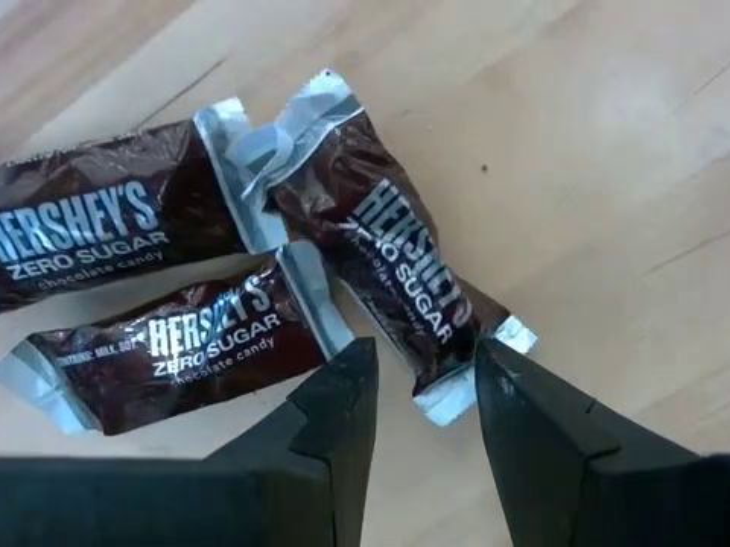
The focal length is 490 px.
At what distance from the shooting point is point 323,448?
2.39 inches

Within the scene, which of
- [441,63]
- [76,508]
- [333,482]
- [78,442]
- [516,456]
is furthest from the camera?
[78,442]

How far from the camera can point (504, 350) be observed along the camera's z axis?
9.5 centimetres

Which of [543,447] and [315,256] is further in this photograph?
[315,256]

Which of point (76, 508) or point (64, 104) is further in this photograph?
point (64, 104)

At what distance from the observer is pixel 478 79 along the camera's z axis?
0.338 feet

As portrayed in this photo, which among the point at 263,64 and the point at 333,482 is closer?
the point at 333,482

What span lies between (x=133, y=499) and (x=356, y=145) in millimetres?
74

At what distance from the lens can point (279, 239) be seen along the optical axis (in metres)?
0.11

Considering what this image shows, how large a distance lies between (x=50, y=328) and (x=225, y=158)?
0.06 metres

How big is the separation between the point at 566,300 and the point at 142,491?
10.2cm

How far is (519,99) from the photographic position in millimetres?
104

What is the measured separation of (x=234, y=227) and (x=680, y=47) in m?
0.10

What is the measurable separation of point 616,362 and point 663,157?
50mm

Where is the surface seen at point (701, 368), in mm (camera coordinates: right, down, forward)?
(84, 24, 118)

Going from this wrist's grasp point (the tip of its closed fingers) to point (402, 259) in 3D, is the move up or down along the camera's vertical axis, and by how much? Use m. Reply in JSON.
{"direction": "up", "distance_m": 0.023}

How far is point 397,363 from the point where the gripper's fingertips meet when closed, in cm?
1.4

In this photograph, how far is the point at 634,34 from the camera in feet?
0.33

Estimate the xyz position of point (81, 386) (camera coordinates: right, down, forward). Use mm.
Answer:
(-63, 25, 112)

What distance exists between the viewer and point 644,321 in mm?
115

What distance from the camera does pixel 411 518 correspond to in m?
0.13

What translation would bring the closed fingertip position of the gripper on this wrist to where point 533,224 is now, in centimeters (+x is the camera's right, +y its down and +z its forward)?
(2.3, -3.1, 0.2)

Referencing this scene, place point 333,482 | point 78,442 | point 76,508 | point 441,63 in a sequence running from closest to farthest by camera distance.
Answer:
1. point 76,508
2. point 333,482
3. point 441,63
4. point 78,442

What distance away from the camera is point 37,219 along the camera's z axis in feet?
0.33

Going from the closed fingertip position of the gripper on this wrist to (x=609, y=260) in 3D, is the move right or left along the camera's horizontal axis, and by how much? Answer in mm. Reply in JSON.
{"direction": "right", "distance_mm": 42}

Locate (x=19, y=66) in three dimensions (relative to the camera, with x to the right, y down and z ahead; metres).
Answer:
(-0.073, -0.044, 0.106)

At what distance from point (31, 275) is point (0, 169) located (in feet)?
0.07
